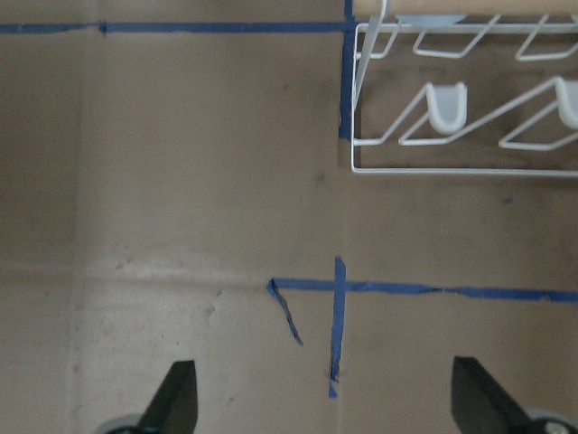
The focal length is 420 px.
Prompt: The point at <63, 68> — depth in cm? Return JSON.
Response: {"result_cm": 40.6}

Prompt: Is the point at <112, 232> less than 20 centimetres away from where the picture was taken? Return JSON.
Response: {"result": false}

Prompt: How far away does the point at <35, 259> sit from the point where this was shot in cm? Return JSON.
Response: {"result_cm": 40.4}

